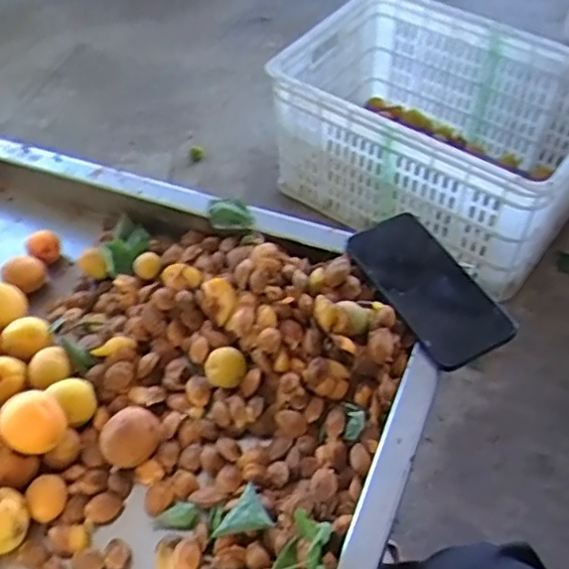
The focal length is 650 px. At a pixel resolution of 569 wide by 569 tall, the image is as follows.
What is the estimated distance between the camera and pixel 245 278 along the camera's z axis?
59.4 centimetres

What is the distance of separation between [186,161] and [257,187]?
164 millimetres

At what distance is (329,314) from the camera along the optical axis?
540mm

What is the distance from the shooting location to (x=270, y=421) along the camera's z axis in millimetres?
553

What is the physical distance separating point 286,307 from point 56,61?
137.4cm

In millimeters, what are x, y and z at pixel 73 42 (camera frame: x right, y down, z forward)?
(-538, -619, 1677)

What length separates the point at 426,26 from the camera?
52.64 inches

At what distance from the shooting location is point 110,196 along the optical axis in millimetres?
696

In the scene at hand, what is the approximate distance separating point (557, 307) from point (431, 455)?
38.0cm

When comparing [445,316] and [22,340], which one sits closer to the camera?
[22,340]

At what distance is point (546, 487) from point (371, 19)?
946mm

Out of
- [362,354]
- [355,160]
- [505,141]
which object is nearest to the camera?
[362,354]

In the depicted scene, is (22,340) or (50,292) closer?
(22,340)

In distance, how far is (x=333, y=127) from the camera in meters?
1.124

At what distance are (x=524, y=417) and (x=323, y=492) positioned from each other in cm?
61.7

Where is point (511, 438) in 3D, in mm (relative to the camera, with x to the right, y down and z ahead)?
(350, 237, 983)

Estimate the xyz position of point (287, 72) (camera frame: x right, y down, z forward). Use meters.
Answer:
(0.005, -0.375, 1.160)

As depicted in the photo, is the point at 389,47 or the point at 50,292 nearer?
the point at 50,292

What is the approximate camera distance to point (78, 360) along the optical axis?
587mm

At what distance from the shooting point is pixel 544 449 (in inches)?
38.31

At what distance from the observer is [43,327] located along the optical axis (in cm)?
59.5

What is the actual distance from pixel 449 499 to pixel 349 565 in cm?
50.0

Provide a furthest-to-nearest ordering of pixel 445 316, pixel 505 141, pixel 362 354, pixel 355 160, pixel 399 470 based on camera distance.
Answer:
pixel 505 141 → pixel 355 160 → pixel 445 316 → pixel 362 354 → pixel 399 470
